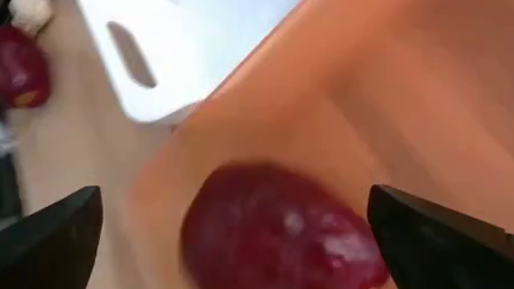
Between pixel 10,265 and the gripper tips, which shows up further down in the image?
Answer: Pixel 10,265 is further down in the image.
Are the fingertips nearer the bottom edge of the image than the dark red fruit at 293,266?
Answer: No.
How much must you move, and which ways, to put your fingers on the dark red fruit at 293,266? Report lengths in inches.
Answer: 1.0 inches right, 2.0 inches down and 1.4 inches forward to get there.
